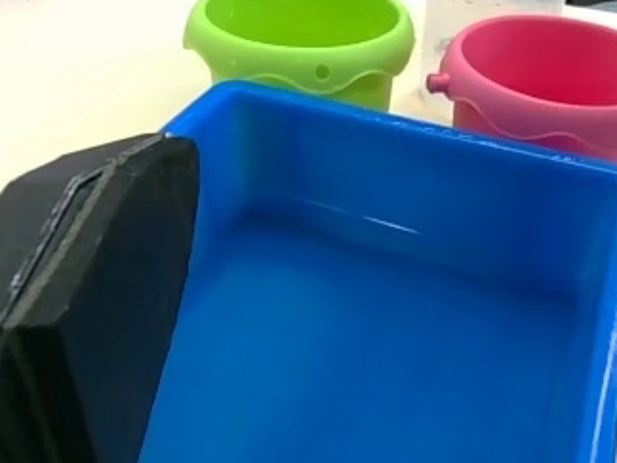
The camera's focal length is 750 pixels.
Determine whether the spot at [229, 256] is located at a distance greater than 50 cm from the camera. True or false? False.
Determine whether the spot at [343, 166] is located at a distance greater than 40 cm from the camera. True or false? False.
Determine whether the spot at [132, 229] is located at a distance greater than 20 cm from the camera. True or false? False.
Determine whether the spot at [0, 208] is located at a distance greater than 4.7 cm from the camera. True or false? True.
